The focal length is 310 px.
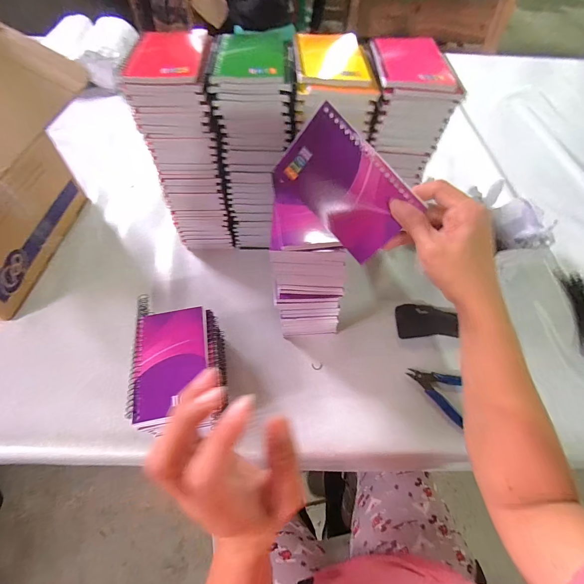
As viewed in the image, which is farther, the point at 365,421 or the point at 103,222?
the point at 103,222

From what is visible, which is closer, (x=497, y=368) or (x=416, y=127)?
(x=497, y=368)

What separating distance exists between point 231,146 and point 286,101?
91mm

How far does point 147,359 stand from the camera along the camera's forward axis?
0.360 metres

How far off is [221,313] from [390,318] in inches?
10.59

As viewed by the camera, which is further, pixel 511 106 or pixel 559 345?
pixel 511 106

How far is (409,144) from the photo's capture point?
40.4 cm

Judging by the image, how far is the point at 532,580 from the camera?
9.37 inches

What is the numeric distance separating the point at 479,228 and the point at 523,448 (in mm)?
191

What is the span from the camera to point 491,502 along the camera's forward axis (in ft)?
0.936

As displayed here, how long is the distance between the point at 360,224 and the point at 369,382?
24.6 centimetres

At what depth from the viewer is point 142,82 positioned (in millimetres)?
333

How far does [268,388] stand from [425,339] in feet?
0.834

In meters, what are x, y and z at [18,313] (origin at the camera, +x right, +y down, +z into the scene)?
(-0.413, 0.033, 0.466)

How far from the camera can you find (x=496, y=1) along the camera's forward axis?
177.5 cm

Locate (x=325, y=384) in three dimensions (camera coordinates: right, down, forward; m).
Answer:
(0.047, 0.132, 0.437)

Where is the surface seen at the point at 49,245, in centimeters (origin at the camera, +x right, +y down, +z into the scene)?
(-41.7, -8.0, 53.0)

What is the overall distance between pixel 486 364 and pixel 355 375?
0.200 metres

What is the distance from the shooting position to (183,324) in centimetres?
39.6

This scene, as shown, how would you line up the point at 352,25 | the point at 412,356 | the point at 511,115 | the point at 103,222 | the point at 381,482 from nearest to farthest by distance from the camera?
the point at 412,356
the point at 381,482
the point at 103,222
the point at 511,115
the point at 352,25

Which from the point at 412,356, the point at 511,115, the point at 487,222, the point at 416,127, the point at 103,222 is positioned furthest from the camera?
the point at 511,115

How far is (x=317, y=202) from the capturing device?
0.313 m

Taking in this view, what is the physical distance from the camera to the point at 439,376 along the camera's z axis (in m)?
0.438
